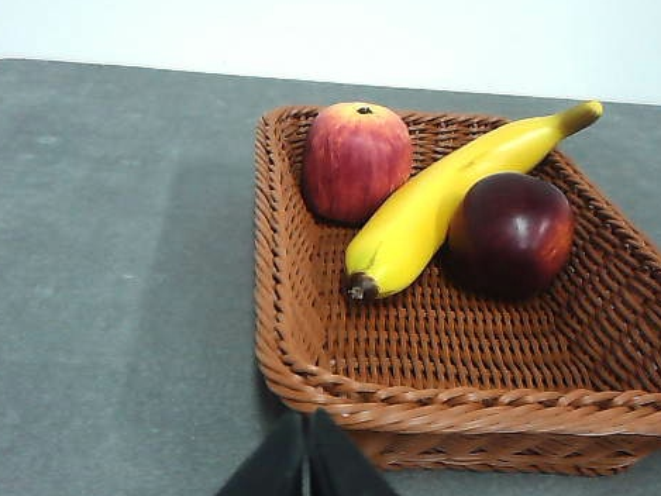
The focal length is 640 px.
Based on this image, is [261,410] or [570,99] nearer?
[261,410]

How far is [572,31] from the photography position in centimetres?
71.6

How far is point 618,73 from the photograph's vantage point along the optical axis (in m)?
0.747

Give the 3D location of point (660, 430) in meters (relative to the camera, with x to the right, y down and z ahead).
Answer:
(0.111, 0.062, 0.219)

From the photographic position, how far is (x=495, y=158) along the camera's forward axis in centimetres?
39.8

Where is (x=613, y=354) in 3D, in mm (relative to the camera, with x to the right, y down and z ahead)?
(134, 51, 307)

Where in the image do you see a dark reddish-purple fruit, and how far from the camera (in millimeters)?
[510, 231], 333 millimeters

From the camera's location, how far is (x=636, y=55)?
73.6 centimetres

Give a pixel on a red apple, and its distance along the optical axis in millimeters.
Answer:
(355,161), 384 millimeters

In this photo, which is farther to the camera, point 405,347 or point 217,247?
point 217,247

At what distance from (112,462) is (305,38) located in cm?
54.5

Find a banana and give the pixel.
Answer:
(444, 193)

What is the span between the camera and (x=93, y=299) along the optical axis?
1.111 feet

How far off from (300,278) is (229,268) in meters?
0.072

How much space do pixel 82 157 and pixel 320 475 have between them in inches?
17.70

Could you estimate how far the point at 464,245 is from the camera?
347 mm

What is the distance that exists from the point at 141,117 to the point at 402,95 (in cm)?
28.4

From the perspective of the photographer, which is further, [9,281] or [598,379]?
[9,281]

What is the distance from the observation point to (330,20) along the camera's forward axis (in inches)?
26.98

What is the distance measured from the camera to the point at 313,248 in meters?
0.389
